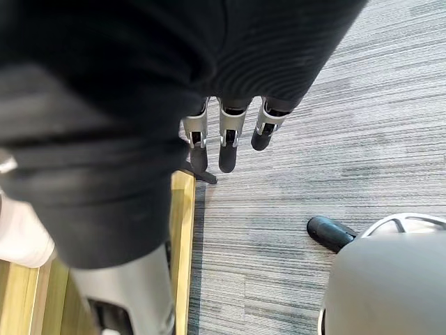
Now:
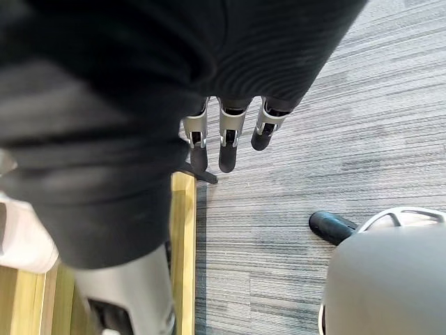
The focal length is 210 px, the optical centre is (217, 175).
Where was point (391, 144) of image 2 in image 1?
[392, 152]
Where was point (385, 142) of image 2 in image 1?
[386, 149]
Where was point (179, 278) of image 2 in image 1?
[174, 277]
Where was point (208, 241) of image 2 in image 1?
[205, 242]
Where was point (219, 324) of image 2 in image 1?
[212, 325]
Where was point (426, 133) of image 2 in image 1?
[427, 143]
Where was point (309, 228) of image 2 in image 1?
[307, 233]
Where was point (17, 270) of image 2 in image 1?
[9, 263]
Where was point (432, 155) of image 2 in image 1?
[432, 165]
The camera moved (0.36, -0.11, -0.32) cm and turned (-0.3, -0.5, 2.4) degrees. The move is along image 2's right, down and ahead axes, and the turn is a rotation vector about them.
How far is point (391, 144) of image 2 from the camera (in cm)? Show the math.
Same point in image 1: (392, 152)
Lens distortion: small
Without the rotation = (392, 152) rotated by (0.3, 0.5, -2.4) degrees = (394, 143)
Parallax in x = 394 − 391 = 3 px, too small to triangulate
Depth ≈ 48.3 cm
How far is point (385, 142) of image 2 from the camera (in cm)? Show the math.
Same point in image 1: (386, 149)
Lens distortion: small
Without the rotation = (386, 149) rotated by (0.3, 0.5, -2.4) degrees = (388, 141)
Parallax in x = 388 − 385 = 3 px, too small to triangulate
Depth ≈ 49.0 cm
